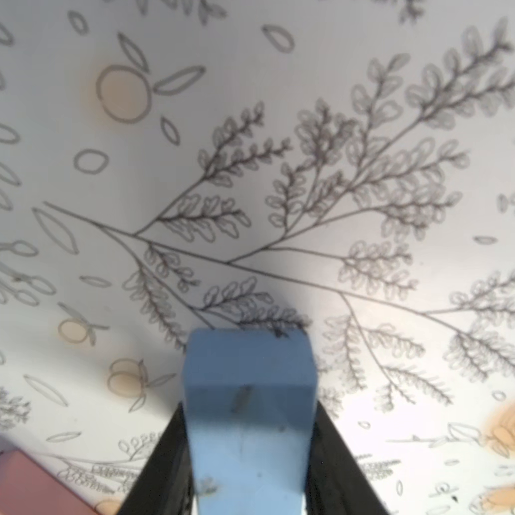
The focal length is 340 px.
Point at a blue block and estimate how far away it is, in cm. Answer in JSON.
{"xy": [247, 372], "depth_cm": 7.3}
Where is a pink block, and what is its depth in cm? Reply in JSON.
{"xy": [1, 492], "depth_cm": 9.3}
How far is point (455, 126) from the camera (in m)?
0.06
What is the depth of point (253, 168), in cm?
6.5
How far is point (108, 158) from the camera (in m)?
0.06
